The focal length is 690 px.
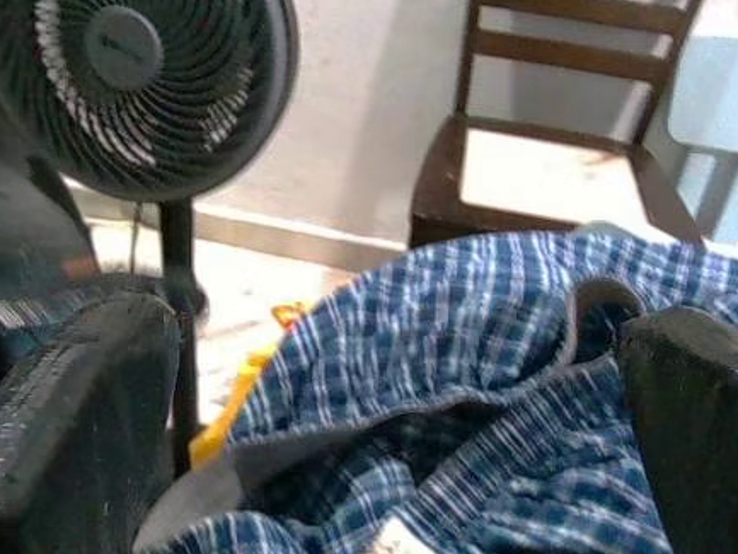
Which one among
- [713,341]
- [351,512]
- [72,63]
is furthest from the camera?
[72,63]

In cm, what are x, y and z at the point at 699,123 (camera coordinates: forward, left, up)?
(123.4, -56.7, 26.2)

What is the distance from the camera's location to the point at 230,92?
0.586 meters

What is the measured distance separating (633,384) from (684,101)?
126.6cm

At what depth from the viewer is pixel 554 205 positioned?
40.46 inches

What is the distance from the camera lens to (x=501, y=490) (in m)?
0.344

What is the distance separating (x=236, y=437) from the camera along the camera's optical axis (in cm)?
36.4

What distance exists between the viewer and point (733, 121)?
1220 millimetres

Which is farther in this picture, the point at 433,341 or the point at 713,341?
the point at 433,341

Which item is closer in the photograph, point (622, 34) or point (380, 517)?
point (380, 517)

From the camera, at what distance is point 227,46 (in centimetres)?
57.2

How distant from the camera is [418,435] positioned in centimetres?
35.9

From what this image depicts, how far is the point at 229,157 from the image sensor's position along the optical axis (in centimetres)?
60.0

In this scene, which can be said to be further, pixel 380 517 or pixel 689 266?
pixel 689 266

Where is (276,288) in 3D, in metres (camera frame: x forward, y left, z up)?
(1.456, 0.194, -0.026)

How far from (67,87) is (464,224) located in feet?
1.743

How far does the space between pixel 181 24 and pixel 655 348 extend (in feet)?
1.805

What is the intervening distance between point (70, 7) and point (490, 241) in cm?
39.4

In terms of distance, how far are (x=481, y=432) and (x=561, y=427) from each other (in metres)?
0.042

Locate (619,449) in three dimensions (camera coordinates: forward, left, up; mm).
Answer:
(361, -129, -89)

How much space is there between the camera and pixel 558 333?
1.231 feet

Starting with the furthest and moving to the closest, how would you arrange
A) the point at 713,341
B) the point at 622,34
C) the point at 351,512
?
the point at 622,34, the point at 351,512, the point at 713,341

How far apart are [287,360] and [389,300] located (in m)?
0.069
